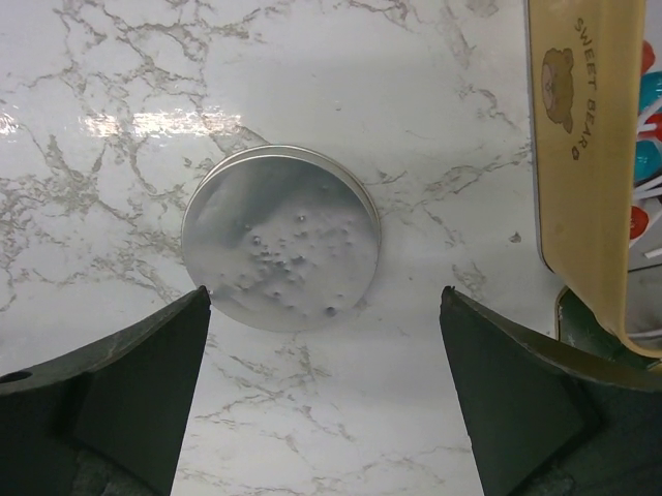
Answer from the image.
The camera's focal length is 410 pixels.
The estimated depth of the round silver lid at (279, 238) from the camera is 7 inches.
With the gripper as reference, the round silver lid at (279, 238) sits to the left.
